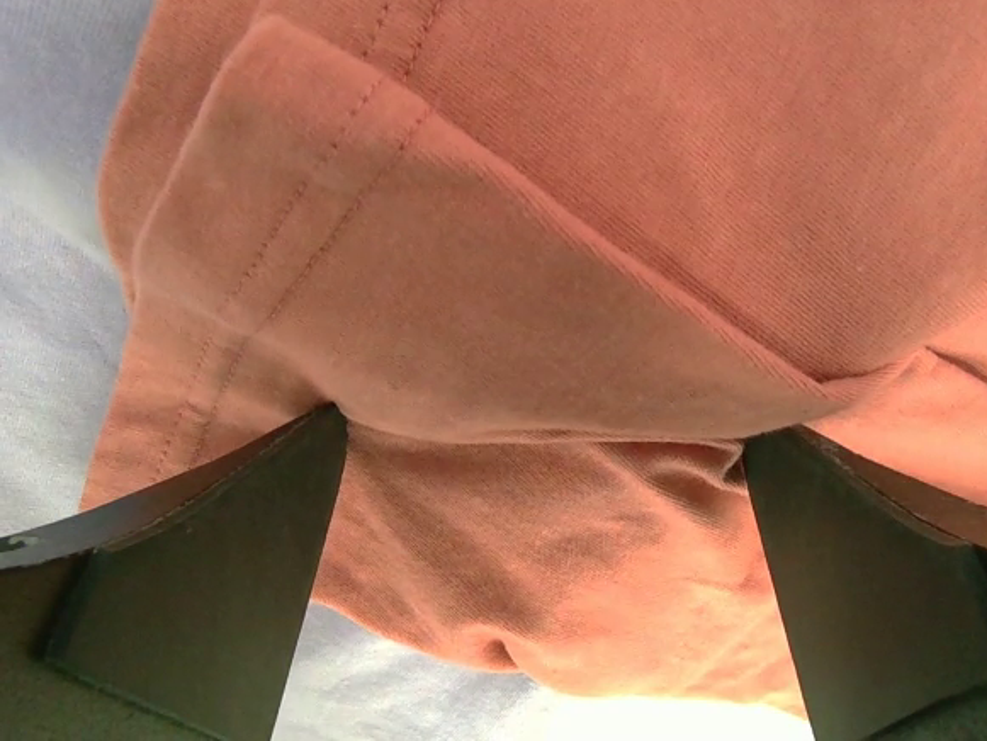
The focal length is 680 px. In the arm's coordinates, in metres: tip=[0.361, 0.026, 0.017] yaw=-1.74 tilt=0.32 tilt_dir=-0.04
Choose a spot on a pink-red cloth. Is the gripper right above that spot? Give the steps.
Pink-red cloth: at (598, 204)
Going straight down, the gripper lands at: (531, 418)
Error right in the image ≈ 0.012 m
Error up in the image ≈ 0.052 m
Image right, in the arm's axes = (cos(yaw), sin(yaw)) = (cos(-1.74), sin(-1.74)) = (-0.168, -0.986)
Image up, in the arm's axes = (-sin(yaw), cos(yaw)) = (0.986, -0.168)
Move = error right × image right + error up × image up = 0.012 × (-0.168, -0.986) + 0.052 × (0.986, -0.168) = (0.049, -0.021) m
New position = tip + move = (0.361, 0.026) + (0.049, -0.021) = (0.410, 0.005) m
Length of the move = √(0.049² + (-0.021)²) = 0.053 m
Lined up (within 0.02 m)? 0.053 ≥ 0.02, so no
